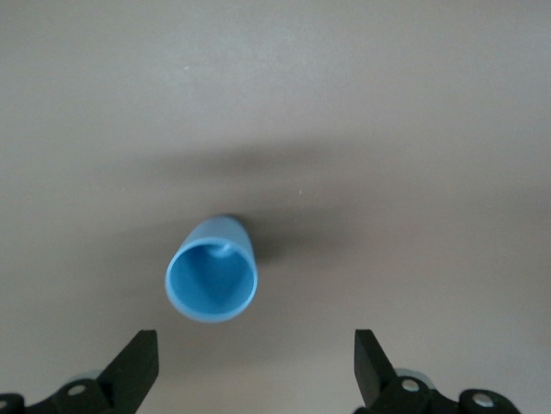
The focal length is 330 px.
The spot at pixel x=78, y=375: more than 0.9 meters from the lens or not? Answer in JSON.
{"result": false}
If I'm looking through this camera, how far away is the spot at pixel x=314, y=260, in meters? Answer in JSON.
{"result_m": 0.413}
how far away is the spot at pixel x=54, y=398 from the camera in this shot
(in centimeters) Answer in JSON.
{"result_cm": 10.1}
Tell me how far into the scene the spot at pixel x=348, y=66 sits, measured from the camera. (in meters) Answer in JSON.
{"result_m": 0.346}
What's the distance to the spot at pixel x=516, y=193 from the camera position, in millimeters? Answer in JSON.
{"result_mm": 410}
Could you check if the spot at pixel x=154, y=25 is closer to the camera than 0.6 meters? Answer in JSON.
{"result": true}
